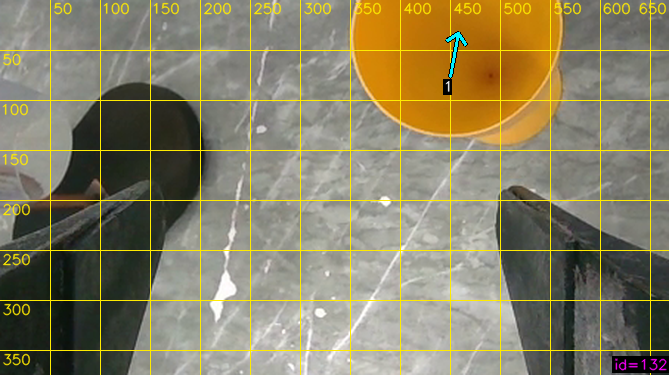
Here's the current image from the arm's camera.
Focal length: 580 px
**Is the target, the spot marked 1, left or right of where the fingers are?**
right

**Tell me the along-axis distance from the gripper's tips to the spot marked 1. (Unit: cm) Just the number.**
14.3

